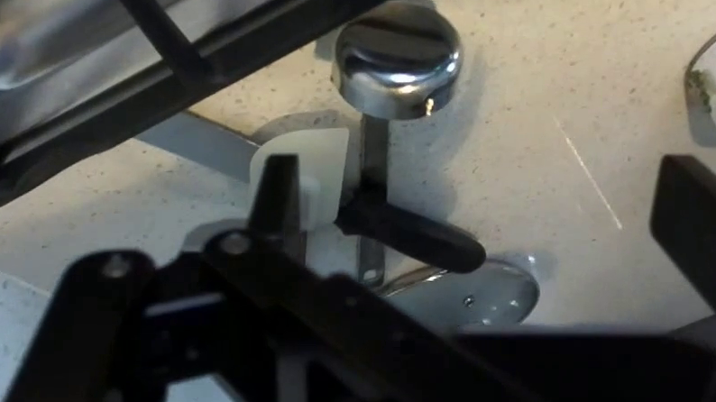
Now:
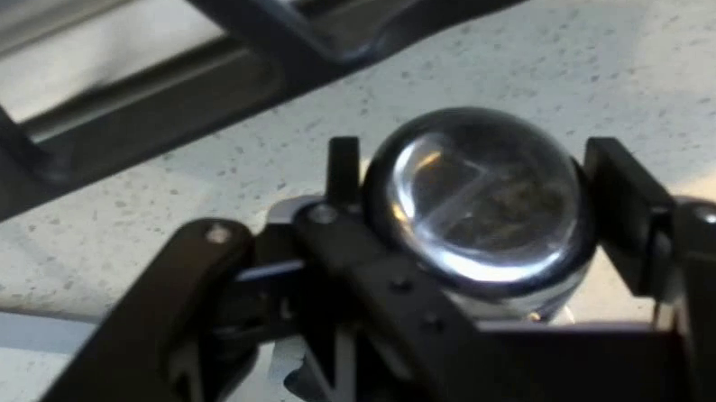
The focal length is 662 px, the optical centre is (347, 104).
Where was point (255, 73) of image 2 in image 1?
[330, 4]
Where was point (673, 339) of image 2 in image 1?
on the gripper
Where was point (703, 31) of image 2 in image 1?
out of view
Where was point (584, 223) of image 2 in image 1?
moved
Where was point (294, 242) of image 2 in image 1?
on the gripper
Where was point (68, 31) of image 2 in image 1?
out of view
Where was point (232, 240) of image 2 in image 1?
on the gripper
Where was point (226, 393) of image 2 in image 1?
on the gripper
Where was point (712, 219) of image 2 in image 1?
on the gripper
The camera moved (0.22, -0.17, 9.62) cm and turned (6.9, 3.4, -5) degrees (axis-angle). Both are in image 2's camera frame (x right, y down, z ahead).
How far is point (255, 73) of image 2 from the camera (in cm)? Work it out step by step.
In image 1: (330, 4)
Lens distortion: small
With the camera's turn undone = (330, 4) rotated by (-6.9, -3.4, 5) degrees = (296, 81)
Disparity in x = 296 - 255 = 41 px
Pixels from centre = 296 - 347 = -51 px
Depth = (focal length × move right - pixels from centre × move ahead) / disparity = (662 × 0.22 - (-51) × 9.62) / 41 = (145.64 - (-490.62)) / 41 = 636.26 / 41 = 15.5 cm
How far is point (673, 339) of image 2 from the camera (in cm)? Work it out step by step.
In image 1: it moves with the camera, so can't triangulate
Depth ≈ 9.3 cm
